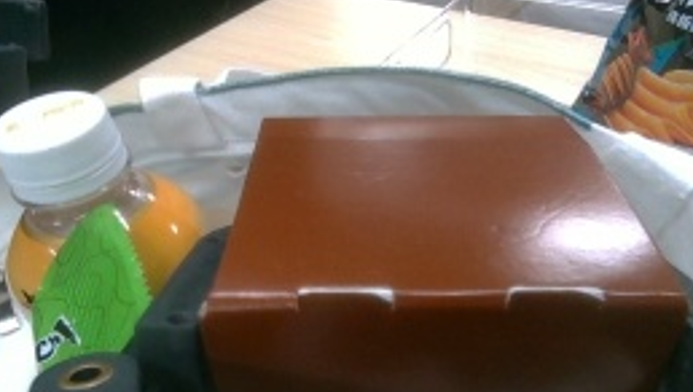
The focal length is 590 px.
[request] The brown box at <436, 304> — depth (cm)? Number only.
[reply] 6.7
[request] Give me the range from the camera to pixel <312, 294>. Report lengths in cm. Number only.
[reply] 6.7
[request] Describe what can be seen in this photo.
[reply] A shiny brown box sits in a pale fabric container, with a bottle of orange drink and a green packet to its left. Behind them is a light wooden surface, and part of a printed package shows at the top right. Dark parts, likely of the gripper, are visible at the lower left.
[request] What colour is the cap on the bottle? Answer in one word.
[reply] White
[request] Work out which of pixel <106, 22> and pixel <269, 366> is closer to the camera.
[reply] pixel <269, 366>
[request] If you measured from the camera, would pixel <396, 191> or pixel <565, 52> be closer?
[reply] pixel <396, 191>
